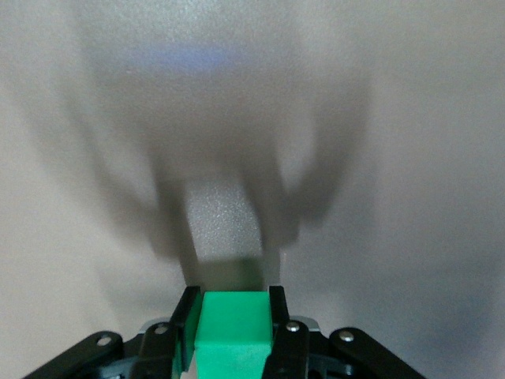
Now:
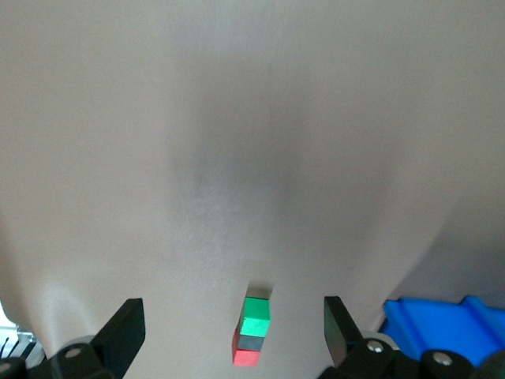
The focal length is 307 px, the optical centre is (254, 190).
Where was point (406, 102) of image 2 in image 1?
out of view
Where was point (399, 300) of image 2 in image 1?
out of view
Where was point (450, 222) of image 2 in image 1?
out of view
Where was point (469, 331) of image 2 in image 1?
out of view
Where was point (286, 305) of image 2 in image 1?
[311, 304]
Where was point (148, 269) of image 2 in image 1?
out of view
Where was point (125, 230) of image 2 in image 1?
out of view
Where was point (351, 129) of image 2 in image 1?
out of view
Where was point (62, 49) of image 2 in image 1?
out of view
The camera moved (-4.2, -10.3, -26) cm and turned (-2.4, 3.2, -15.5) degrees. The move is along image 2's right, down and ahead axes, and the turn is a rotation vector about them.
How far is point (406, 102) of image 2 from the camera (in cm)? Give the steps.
Same point in image 1: out of view, so can't triangulate
Depth by eye ≈ 30.8 cm
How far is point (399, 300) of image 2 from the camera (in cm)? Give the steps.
Same point in image 1: out of view, so can't triangulate
Depth by eye ≈ 45.0 cm
